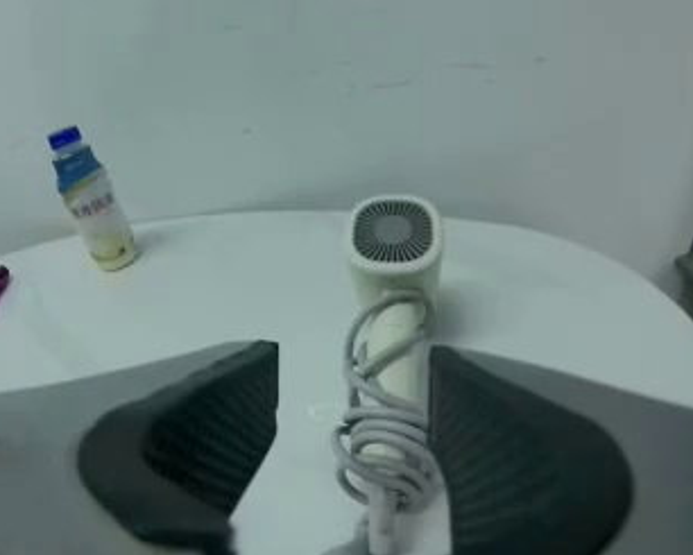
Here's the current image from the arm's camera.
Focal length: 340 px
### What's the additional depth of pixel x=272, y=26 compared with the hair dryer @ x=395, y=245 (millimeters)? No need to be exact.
125

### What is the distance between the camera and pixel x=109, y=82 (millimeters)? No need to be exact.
390

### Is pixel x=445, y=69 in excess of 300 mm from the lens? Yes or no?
yes

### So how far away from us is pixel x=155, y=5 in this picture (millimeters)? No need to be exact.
327

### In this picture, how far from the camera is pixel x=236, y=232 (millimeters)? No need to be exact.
489

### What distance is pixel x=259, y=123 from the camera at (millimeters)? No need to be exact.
450

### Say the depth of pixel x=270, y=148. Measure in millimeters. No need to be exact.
477

